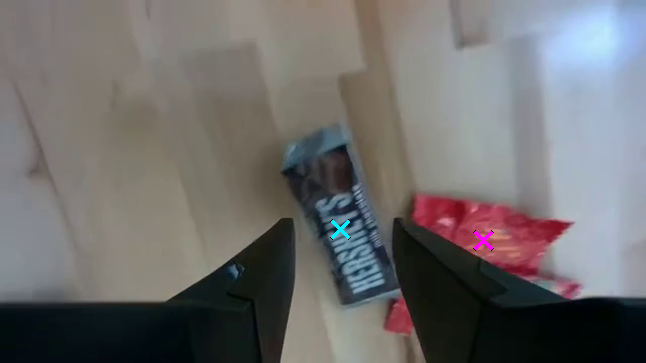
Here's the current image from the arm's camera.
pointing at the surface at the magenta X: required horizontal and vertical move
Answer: 6.9 centimeters right, 2.9 centimeters down.
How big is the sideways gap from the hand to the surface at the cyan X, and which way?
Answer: 0.3 centimeters left.
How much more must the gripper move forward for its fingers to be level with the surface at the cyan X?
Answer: Around 2.4 centimeters.
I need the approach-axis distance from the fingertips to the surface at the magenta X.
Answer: Around 4.5 centimeters.
